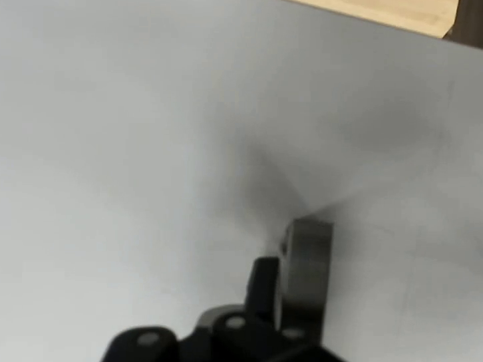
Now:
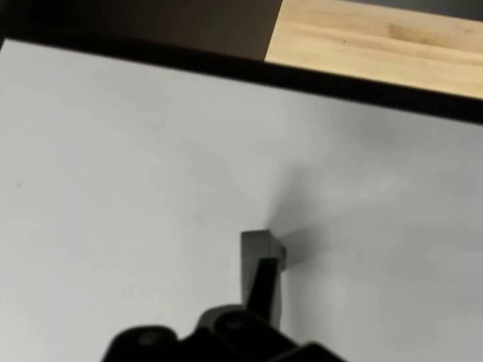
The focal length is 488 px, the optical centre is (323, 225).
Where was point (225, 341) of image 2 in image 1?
on the gripper
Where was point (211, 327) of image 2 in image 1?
on the gripper
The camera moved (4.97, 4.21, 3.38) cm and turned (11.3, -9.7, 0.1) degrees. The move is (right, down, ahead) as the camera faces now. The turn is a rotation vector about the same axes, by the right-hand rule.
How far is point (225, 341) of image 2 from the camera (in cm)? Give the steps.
Match in image 1: it moves with the camera, so can't triangulate
Estimated depth ≈ 10.8 cm
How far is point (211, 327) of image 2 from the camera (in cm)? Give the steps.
Match in image 1: it moves with the camera, so can't triangulate
Estimated depth ≈ 11.4 cm
